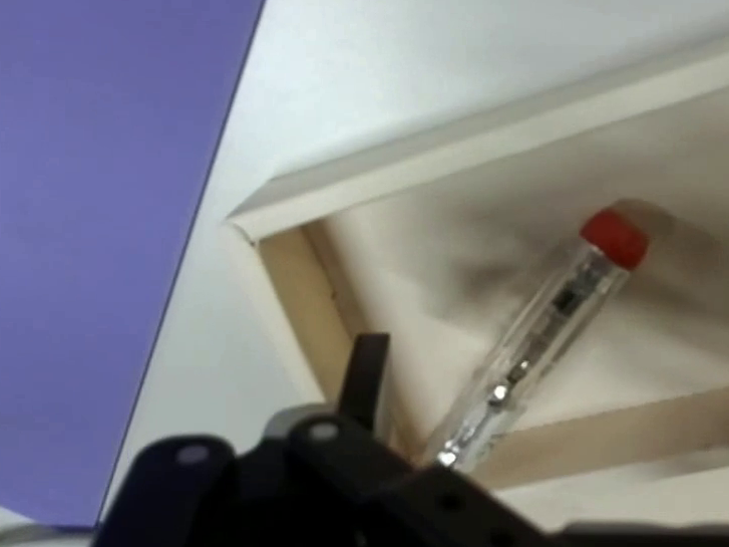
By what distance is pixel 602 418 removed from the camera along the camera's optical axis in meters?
0.187

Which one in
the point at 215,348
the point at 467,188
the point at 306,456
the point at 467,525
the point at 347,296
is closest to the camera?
the point at 467,525

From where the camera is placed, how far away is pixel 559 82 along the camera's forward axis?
15.9 centimetres

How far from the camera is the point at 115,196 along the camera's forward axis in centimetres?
19.7

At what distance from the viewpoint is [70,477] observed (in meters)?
0.247

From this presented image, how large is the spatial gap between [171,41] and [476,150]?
76 millimetres

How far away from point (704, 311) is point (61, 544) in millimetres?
212

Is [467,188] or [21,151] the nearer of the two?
[467,188]

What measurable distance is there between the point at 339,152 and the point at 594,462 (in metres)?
0.098

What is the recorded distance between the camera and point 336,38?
16.6 cm

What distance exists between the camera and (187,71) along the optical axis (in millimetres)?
177

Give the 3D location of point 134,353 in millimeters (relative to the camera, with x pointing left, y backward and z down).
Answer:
(64, -219, 23)

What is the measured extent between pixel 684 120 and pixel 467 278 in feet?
0.205

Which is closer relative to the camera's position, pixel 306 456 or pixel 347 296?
pixel 306 456

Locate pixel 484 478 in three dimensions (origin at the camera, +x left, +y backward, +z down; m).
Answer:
(-0.031, -0.186, 0.053)

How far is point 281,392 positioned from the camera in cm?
21.4

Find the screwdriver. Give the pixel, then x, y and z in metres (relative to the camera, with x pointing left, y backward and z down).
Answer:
(533,349), at (-0.040, -0.170, 0.018)

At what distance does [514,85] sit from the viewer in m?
0.162

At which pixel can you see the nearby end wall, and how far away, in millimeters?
(300, 292), 178 millimeters
